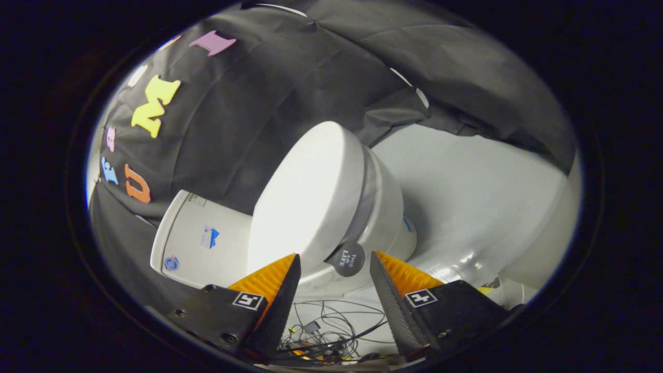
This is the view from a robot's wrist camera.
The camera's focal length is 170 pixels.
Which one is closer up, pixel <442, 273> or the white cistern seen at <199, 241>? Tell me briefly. Going with pixel <442, 273>.
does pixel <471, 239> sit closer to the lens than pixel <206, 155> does Yes
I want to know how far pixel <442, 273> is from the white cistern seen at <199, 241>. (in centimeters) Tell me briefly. It's about 68.1 cm.
